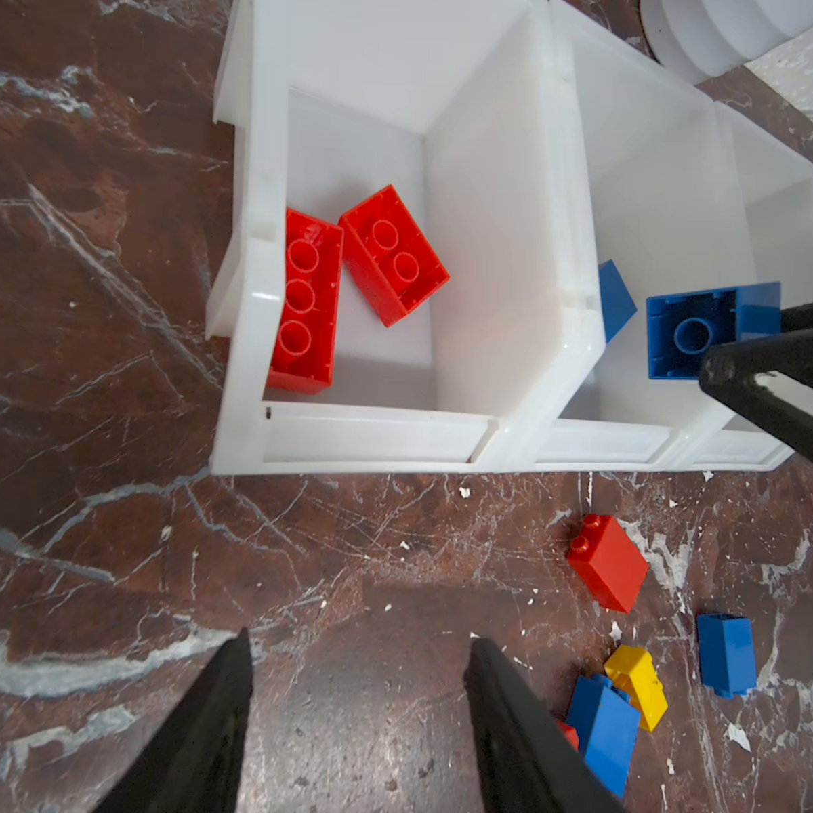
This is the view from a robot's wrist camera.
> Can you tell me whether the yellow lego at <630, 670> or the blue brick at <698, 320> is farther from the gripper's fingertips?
The yellow lego
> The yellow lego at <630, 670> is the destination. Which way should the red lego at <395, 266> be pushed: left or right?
Right
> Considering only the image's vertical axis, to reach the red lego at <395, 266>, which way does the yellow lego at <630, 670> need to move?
Up
